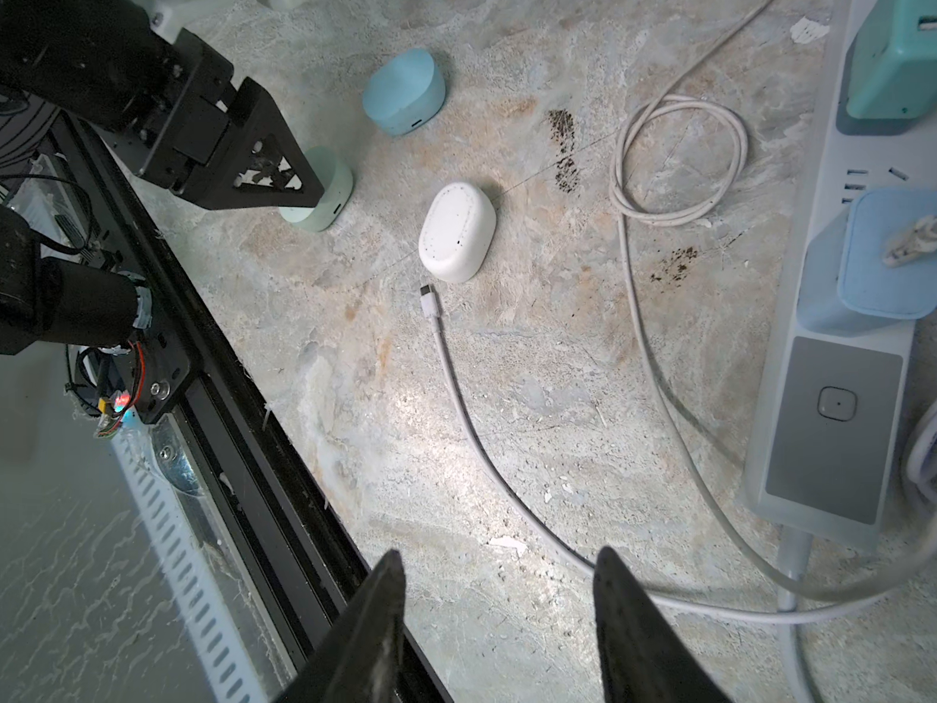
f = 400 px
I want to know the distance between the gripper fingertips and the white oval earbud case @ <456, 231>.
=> About 18.9 centimetres.
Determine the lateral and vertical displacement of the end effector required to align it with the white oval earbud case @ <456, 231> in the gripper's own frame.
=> 2.2 centimetres left; 3.5 centimetres up.
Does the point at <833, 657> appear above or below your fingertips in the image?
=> Below.
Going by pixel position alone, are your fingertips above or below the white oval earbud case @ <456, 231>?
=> Below.
